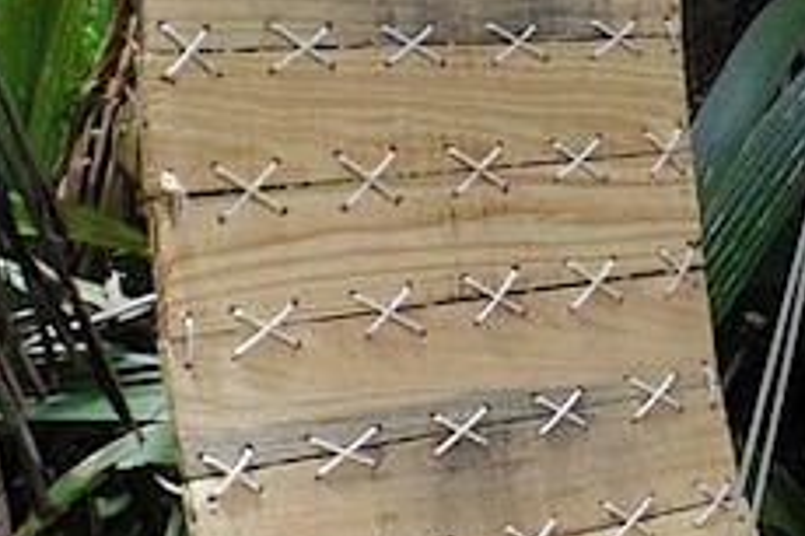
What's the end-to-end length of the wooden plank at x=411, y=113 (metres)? 0.47 m.
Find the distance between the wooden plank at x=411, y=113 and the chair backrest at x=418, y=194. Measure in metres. 0.07 m.
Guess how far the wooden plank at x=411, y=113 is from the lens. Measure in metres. 3.11 m.
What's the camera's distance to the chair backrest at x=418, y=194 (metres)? 3.11 m.
